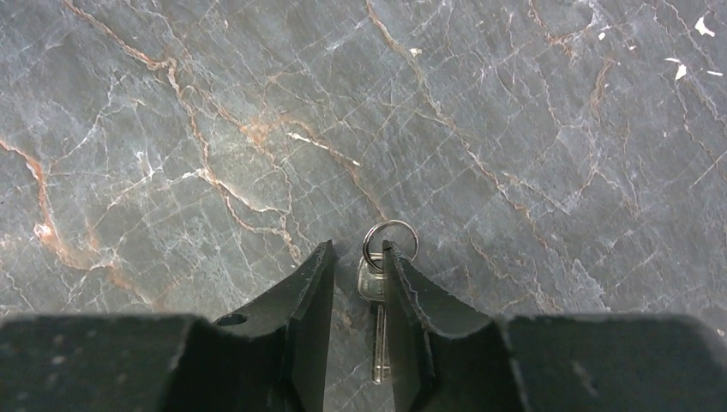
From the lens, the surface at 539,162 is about 16.5 cm away.
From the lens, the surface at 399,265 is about 11.3 cm away.
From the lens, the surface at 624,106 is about 17.0 cm away.
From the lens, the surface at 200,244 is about 15.0 cm away.
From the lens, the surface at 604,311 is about 16.4 cm away.
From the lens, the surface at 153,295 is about 14.8 cm away.
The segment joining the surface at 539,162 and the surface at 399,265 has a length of 9.4 cm.
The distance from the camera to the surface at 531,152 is 16.5 cm.
